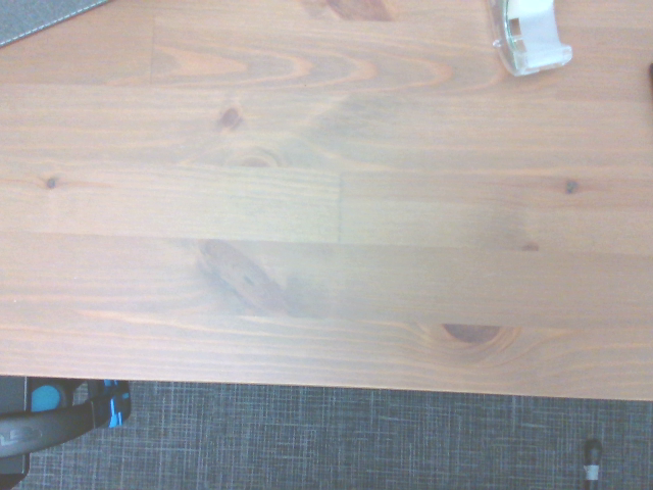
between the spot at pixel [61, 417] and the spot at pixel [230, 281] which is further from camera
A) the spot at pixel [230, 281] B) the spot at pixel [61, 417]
B
